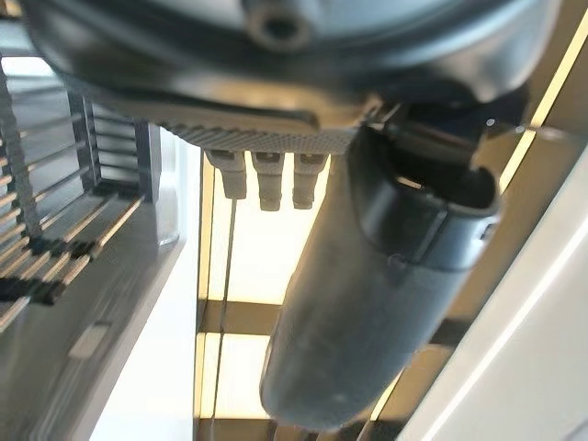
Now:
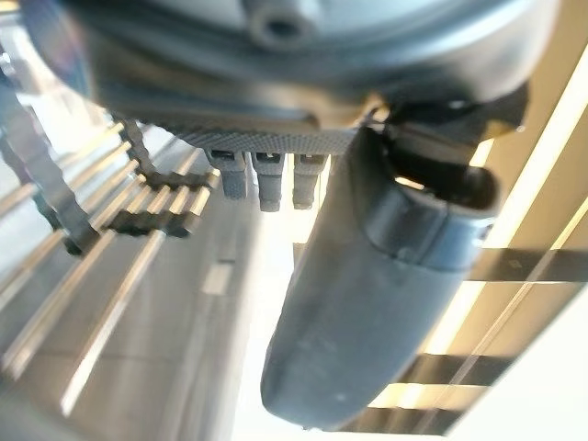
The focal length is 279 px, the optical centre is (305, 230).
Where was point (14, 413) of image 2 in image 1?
out of view
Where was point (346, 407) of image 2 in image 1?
on the gripper
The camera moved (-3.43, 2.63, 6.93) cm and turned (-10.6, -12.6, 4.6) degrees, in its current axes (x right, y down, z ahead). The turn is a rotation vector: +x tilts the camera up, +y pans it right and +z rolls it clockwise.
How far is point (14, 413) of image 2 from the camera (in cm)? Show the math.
Match in image 1: out of view, so can't triangulate
Estimated depth ≈ 15.8 cm
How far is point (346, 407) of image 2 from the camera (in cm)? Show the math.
Match in image 1: it moves with the camera, so can't triangulate
Estimated depth ≈ 7.7 cm
